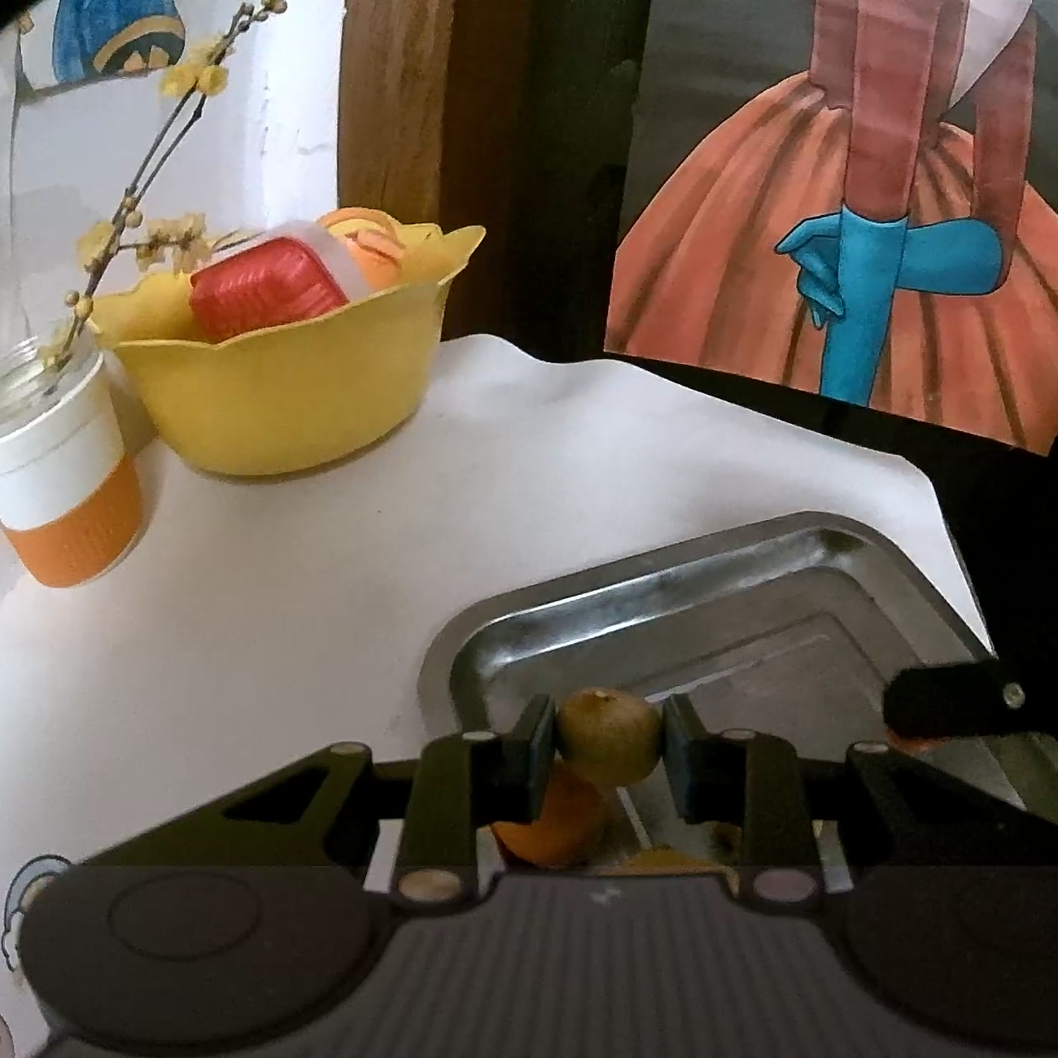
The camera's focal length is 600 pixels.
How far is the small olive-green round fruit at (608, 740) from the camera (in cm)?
14.8
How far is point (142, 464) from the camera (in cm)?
26.8
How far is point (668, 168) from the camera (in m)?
0.479
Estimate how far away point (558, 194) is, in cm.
50.8
